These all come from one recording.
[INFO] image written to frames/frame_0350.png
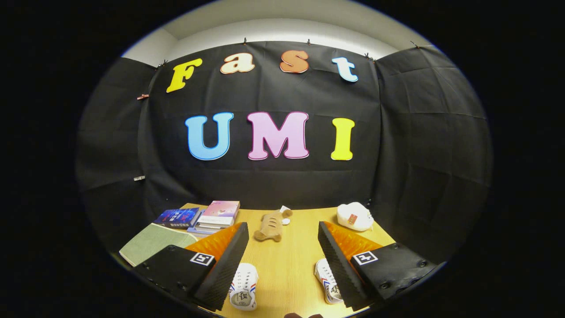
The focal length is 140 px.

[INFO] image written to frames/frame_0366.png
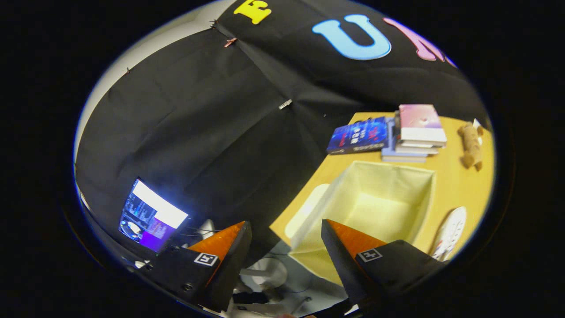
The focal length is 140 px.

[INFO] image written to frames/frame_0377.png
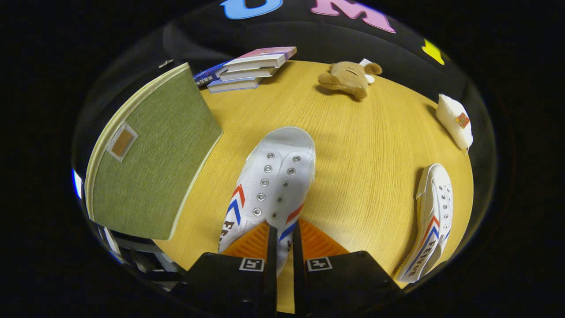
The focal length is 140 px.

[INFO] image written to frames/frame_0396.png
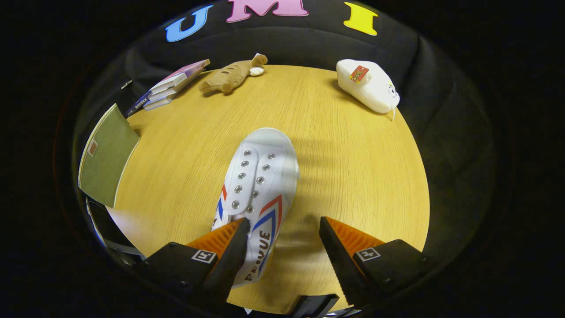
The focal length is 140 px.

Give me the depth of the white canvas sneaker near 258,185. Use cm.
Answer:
14.4 cm.
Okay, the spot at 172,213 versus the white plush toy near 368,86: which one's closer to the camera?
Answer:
The spot at 172,213.
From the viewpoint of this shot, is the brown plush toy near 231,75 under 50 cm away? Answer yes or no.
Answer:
Yes.
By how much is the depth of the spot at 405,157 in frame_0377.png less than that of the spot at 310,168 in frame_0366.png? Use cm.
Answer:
92.2 cm.
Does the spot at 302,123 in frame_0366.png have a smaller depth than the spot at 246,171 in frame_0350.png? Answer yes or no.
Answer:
No.
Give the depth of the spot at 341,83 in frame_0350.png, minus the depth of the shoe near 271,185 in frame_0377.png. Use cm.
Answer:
64.1 cm.
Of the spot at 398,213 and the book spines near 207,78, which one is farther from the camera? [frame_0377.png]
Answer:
The book spines near 207,78.
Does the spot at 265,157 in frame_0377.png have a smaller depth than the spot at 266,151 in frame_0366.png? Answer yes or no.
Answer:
Yes.
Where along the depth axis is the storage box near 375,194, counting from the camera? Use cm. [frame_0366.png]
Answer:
34.8 cm.
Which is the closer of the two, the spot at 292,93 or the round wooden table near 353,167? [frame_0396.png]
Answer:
The round wooden table near 353,167.
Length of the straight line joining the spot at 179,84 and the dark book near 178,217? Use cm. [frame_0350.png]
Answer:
103.3 cm.
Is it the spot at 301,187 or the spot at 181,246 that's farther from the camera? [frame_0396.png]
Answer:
The spot at 301,187.
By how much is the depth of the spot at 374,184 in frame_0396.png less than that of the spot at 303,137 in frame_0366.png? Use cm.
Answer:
85.0 cm.
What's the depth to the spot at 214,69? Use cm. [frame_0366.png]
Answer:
63.5 cm.
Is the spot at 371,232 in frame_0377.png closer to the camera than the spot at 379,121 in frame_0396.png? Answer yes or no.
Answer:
Yes.
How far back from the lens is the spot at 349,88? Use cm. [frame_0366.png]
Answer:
65.7 cm.
